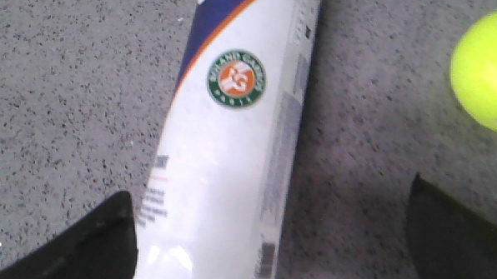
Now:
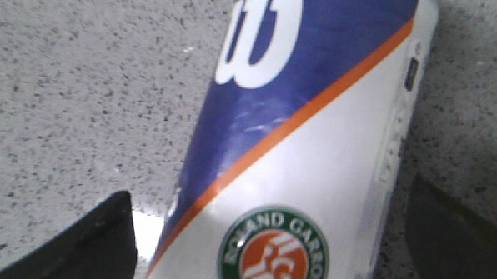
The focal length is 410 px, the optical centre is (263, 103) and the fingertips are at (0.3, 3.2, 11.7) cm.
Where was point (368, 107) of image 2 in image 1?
[281, 0]
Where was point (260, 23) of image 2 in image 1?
out of view
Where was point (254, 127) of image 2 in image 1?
[220, 15]
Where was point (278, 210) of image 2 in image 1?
[236, 51]
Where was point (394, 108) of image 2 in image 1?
[297, 4]
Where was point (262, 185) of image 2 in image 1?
[226, 41]
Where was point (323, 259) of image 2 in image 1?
[262, 76]
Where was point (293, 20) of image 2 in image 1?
out of view
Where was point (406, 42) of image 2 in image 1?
out of view
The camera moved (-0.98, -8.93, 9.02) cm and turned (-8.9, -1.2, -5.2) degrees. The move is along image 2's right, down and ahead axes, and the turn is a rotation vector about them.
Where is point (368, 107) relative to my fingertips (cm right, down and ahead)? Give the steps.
In image 1: (281, 0)
Lens distortion: small
With the camera's turn undone = (281, 0) rotated by (8.9, 1.2, 5.2) degrees = (304, -69)
Shift in y = -69 − 107 = -176 px
Pixels from centre = -69 − 103 = -172 px
Depth = (focal length × move down − pixels from centre × move ahead) ÷ shift = (410 × (-8.93) − (-172) × 9.02) ÷ (-176) = (-3661.3 − (-1551.44)) ÷ (-176) = -2109.86 ÷ (-176) = 12.0 cm
Right of the camera = (x − centre x) × depth ÷ focal length = (368 − 263) × 12.0 ÷ 410 = 3.1 cm
Down from the camera = (y − centre y) × depth ÷ focal length = (107 − 103) × 12.0 ÷ 410 = 0.1 cm
From the fingertips = (right, down, depth) − fingertips = (3.1, 0.1, 12.0) − (0.3, 3.2, 11.7) = (2.8, -3.1, 0.3) cm
If I closed now, would that point be between the fingertips? no
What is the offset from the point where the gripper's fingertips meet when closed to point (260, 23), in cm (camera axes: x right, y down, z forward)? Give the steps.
In image 1: out of view, so can't triangulate
Depth ≈ 12.8 cm
Right of the camera = (x − centre x) × depth ÷ focal length = (260 − 263) × 12.8 ÷ 410 = -0.1 cm
Down from the camera = (y − centre y) × depth ÷ focal length = (23 − 103) × 12.8 ÷ 410 = -2.5 cm
From the fingertips = (right, down, depth) − fingertips = (-0.1, -2.5, 12.8) − (0.3, 3.2, 11.7) = (-0.4, -5.7, 1.1) cm
If I closed now, would that point be between the fingertips? no
